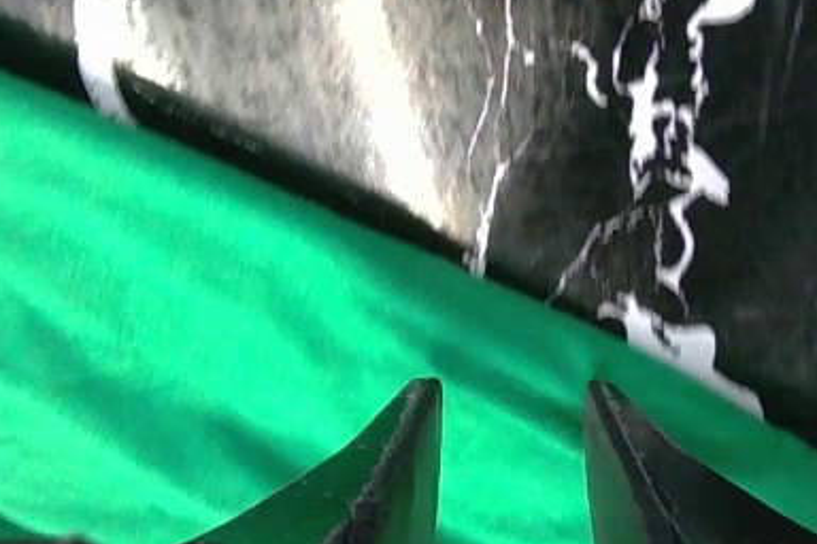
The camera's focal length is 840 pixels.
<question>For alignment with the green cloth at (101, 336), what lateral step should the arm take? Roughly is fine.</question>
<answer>0.08 m to the left</answer>
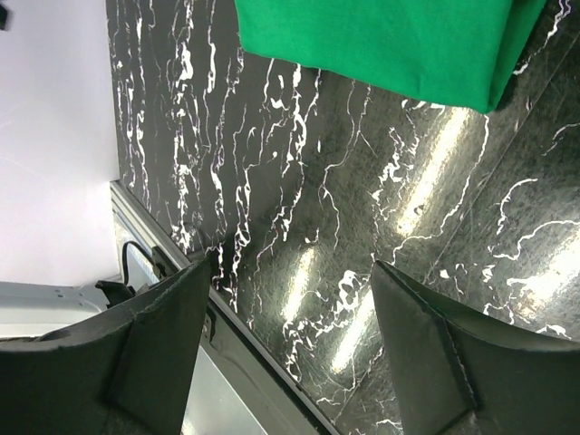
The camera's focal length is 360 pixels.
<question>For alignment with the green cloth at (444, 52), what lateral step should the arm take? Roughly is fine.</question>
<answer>0.09 m to the right</answer>
